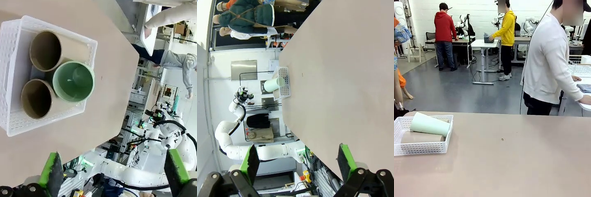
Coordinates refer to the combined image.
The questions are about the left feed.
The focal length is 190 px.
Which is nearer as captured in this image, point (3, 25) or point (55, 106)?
point (3, 25)

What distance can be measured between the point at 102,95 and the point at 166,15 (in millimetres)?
578

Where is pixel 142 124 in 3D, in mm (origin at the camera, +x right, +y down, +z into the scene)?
(643, 391, 2729)

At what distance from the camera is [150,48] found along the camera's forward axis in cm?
158.6

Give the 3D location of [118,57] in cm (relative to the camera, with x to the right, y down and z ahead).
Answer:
(9.2, -19.5, 88.3)

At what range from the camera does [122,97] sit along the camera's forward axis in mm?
1105

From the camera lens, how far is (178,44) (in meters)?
3.855

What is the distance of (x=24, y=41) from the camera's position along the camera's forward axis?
14.86 inches

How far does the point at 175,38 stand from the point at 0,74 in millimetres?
4274

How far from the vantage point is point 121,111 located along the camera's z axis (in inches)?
45.82

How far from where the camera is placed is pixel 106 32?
70.4 centimetres

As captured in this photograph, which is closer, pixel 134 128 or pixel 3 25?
pixel 3 25

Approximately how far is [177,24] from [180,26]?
95mm

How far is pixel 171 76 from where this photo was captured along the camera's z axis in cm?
334.4

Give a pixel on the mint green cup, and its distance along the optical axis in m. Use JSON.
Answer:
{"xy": [74, 80], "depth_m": 0.412}

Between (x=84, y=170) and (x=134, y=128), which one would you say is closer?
(x=84, y=170)

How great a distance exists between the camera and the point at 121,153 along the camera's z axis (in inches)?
106.82

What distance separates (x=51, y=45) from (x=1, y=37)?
0.129m
